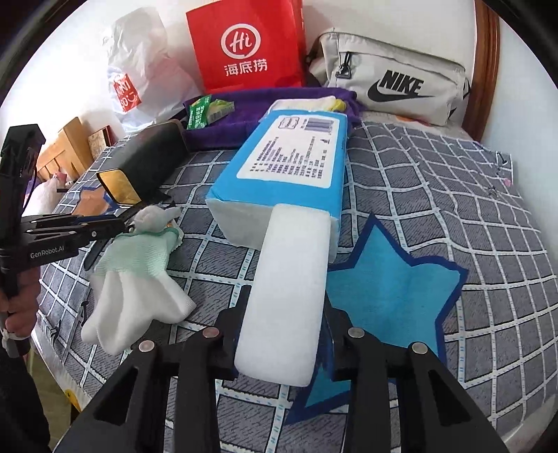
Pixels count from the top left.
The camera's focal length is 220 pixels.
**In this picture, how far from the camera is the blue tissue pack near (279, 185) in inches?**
5

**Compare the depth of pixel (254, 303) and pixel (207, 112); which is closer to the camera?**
pixel (254, 303)

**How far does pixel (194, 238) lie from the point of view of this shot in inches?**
7

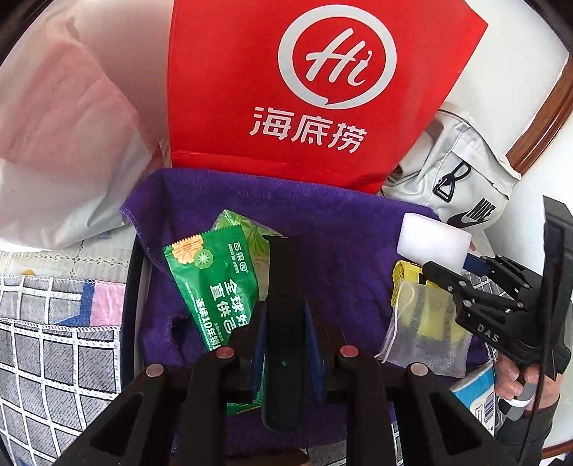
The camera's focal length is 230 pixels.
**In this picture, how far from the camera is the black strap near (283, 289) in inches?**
5

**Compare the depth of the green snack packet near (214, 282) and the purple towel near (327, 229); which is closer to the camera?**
green snack packet

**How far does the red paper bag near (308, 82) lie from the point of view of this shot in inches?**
5

